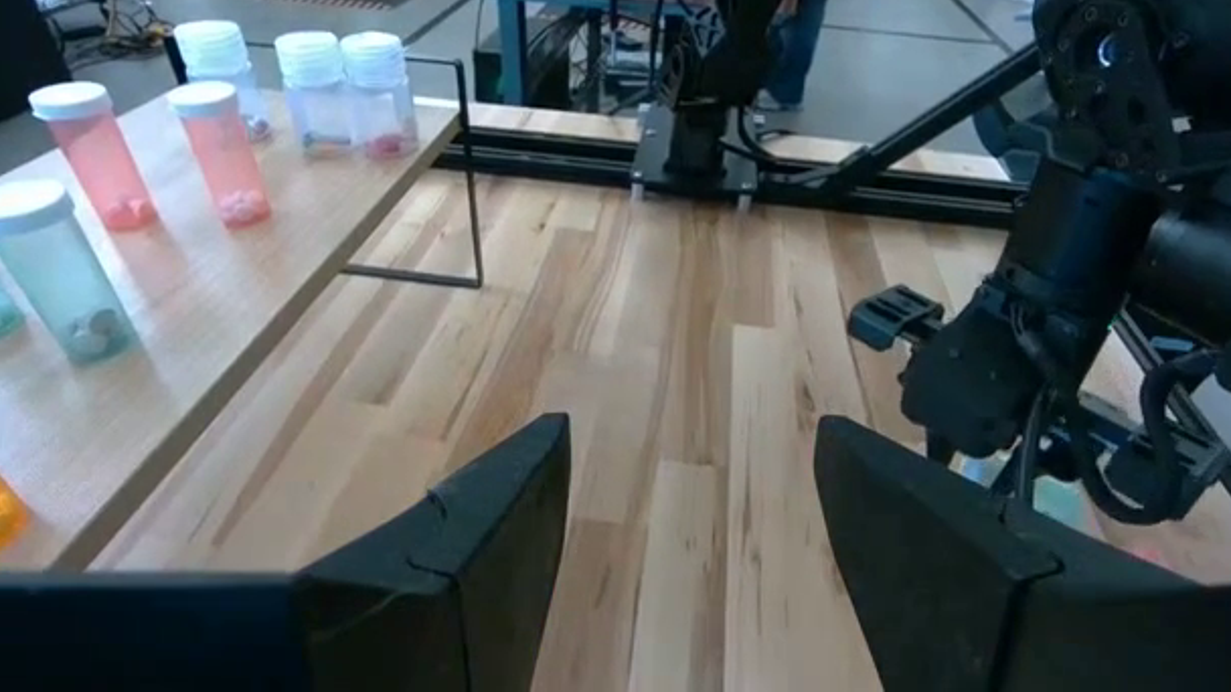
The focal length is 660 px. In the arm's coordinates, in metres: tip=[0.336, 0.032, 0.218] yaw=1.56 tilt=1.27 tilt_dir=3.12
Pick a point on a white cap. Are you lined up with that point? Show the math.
White cap: pixel (31, 203)
Spot straight below the gripper: below the picture
Error right in the picture ≈ -0.209 m
Error up in the picture ≈ 0.117 m
Picture right, in the arm's axes = (cos(yaw), sin(yaw)) = (cos(1.56), sin(1.56)) = (0.011, 1.000)
Picture up, in the arm's axes = (-sin(yaw), cos(yaw)) = (-1.000, 0.011)
Move = error right · picture right + error up · picture up = -0.209 · (0.011, 1.000) + 0.117 · (-1.000, 0.011) = (-0.119, -0.208) m
Target = tip + move = (0.336, 0.032) + (-0.119, -0.208) = (0.217, -0.176) m
Length of the move = √((-0.119)² + (-0.208)²) = 0.240 m
Lined up (within 0.02 m)? 0.240 ≥ 0.02, so no
